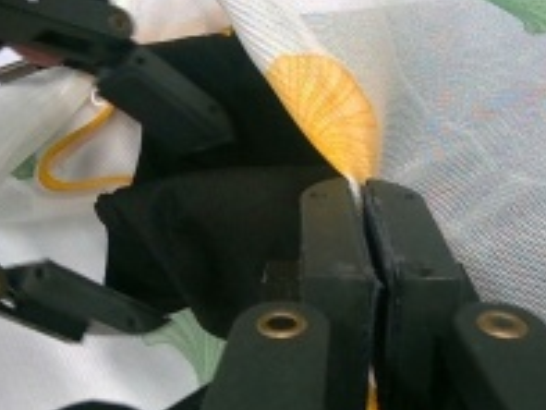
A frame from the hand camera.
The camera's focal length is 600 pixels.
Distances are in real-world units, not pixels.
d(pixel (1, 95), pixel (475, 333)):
9 inches
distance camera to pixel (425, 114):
8 inches
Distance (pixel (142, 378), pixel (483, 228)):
5 inches
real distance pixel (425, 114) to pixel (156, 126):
4 inches
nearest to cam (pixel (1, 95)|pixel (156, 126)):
pixel (156, 126)
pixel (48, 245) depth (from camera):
9 inches
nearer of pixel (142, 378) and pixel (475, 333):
pixel (475, 333)
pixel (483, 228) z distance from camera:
7 inches
